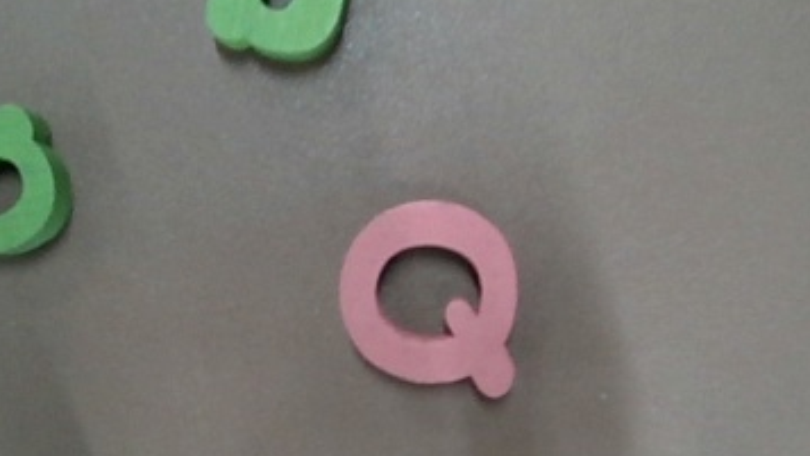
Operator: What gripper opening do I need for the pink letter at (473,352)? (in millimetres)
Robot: About 31 mm
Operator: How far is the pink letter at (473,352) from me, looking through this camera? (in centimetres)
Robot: About 15.8 cm
